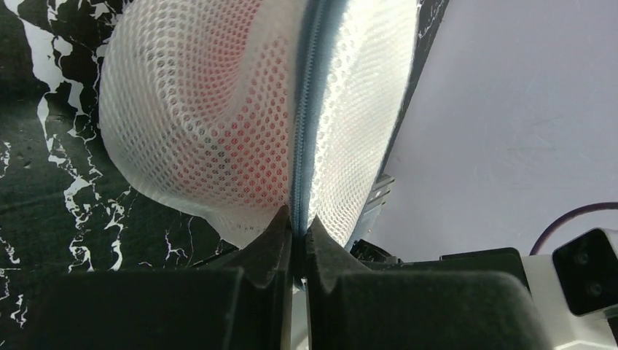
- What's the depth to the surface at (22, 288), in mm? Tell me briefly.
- 185 mm.
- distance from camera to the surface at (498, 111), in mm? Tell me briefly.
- 531 mm from the camera.
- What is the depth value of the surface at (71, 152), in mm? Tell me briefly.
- 173 mm, roughly.
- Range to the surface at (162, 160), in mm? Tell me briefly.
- Maybe 145 mm.
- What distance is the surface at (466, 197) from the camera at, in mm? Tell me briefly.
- I'd say 590 mm.
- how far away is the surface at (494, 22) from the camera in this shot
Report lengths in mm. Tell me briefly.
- I'd say 510 mm.
